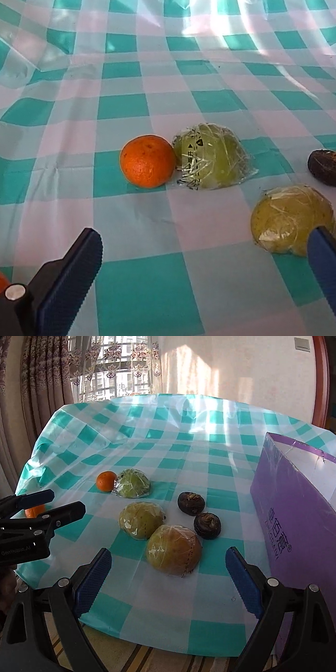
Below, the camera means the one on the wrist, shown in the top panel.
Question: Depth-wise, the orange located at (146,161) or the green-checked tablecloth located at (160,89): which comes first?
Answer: The orange.

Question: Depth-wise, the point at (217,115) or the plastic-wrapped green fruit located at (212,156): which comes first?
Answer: The plastic-wrapped green fruit located at (212,156).

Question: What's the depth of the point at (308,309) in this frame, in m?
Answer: 0.147 meters.

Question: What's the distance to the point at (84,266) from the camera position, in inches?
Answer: 3.8 inches.

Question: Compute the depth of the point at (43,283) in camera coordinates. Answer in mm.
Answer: 78 millimeters.

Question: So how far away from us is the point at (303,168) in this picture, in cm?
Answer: 24.8 centimeters.

